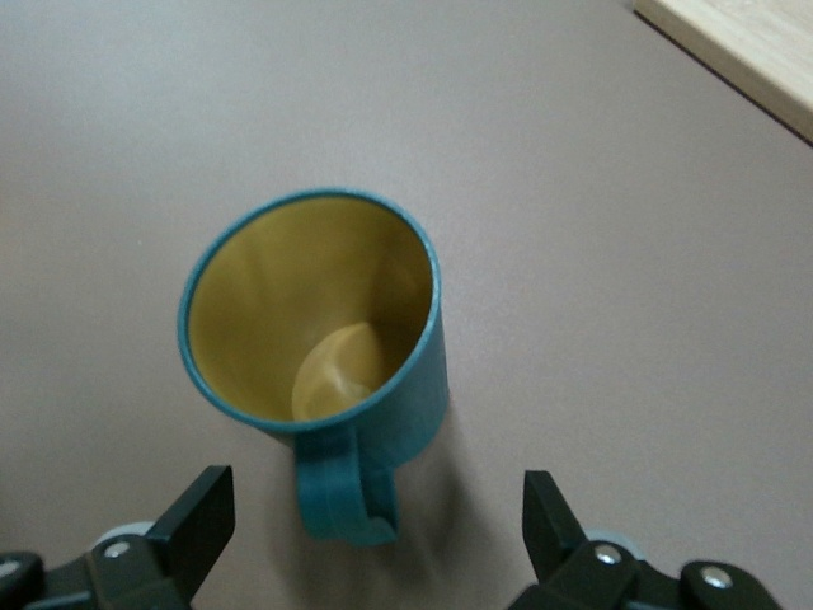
> What's the along-axis gap between the gripper tips and the cup at x=316, y=331, in inches? Leave out the unit.
2.9
> To center the cup at x=316, y=331 on the gripper's axis, what sideways and vertical motion is required, in inches?
left by 1.3 and up by 1.8
